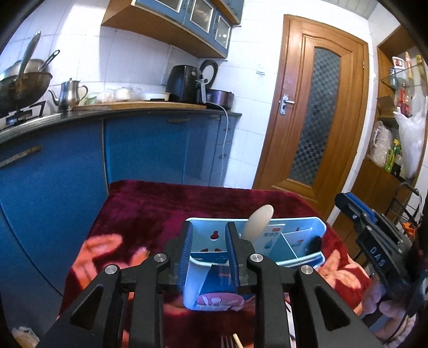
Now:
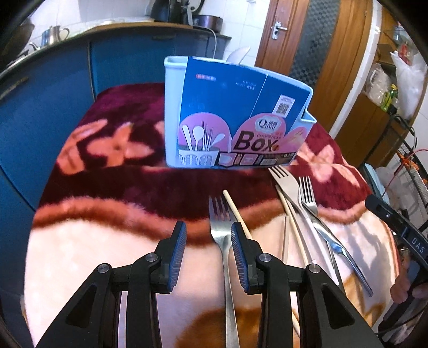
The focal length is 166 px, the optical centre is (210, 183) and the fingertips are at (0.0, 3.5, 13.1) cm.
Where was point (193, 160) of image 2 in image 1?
[208, 308]
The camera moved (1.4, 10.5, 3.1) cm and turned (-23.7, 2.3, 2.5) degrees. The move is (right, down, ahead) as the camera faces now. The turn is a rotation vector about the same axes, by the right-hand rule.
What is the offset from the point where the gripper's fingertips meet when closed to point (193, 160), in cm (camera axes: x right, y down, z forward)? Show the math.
Match in image 1: (208, 308)
Lens distortion: too large to triangulate
Depth ~ 18.3 cm
Right of the camera = (x - centre x) * depth / focal length = (193 - 210) * 18.3 / 166 = -1.9 cm
Down from the camera = (y - centre y) * depth / focal length = (160 - 183) * 18.3 / 166 = -2.5 cm
Offset = (right, down, depth) - fingertips = (-1.9, -2.5, 18.3) - (0.0, 3.5, 13.1) = (-1.9, -6.0, 5.2) cm
Between the fingers? no
